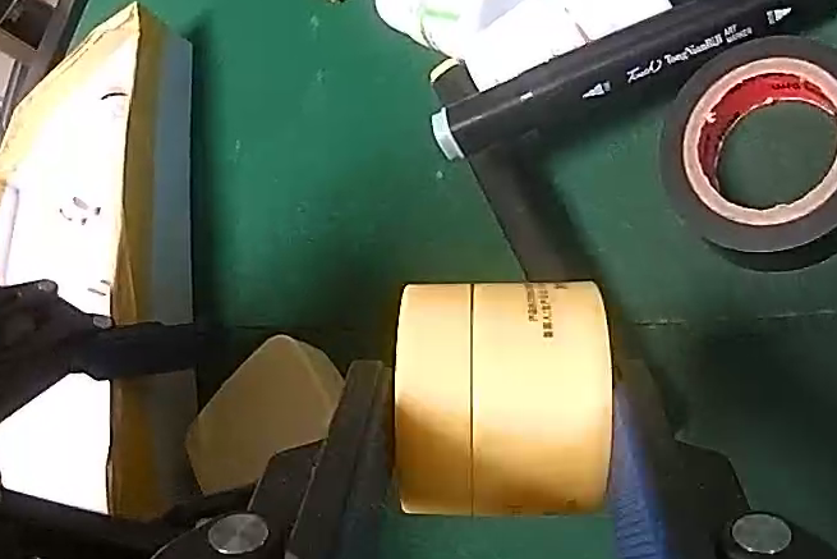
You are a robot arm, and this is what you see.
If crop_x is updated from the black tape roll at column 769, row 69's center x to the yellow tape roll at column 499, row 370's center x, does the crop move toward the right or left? left
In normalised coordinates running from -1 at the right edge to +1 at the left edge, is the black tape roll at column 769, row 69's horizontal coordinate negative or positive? negative
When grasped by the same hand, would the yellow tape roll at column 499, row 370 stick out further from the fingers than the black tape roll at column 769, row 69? no
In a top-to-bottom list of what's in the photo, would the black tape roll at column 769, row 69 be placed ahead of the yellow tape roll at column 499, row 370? yes
